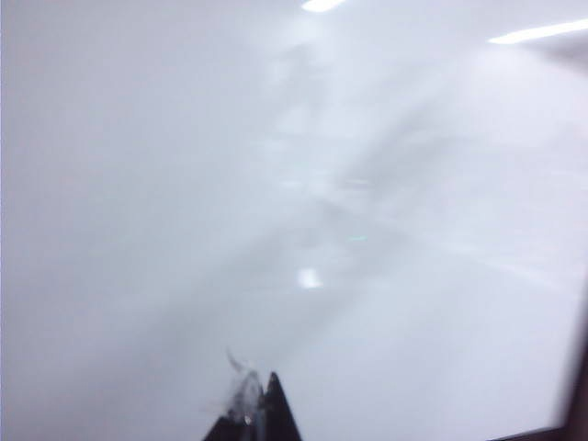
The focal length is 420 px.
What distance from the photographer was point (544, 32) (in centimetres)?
53.8

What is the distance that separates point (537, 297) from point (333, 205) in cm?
35.8

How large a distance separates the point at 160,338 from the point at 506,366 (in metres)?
0.493

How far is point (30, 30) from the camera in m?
0.376

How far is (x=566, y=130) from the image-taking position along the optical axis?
579 mm

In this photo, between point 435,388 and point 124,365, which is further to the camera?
point 435,388

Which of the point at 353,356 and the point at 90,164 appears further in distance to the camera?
the point at 353,356

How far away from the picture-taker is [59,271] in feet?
1.362

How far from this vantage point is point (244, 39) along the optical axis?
1.389 feet

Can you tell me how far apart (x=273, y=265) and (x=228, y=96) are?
7.53 inches

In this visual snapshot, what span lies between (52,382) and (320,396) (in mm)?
302

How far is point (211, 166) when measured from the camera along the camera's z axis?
1.435ft

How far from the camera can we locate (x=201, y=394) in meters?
0.482

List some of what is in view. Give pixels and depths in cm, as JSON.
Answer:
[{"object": "whiteboard", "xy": [184, 184], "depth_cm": 43.3}]

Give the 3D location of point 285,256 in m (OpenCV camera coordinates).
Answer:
(-0.019, 0.041, 0.480)

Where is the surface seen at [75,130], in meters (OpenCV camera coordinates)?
(-0.214, -0.086, 0.398)

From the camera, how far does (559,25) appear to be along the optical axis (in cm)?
54.3
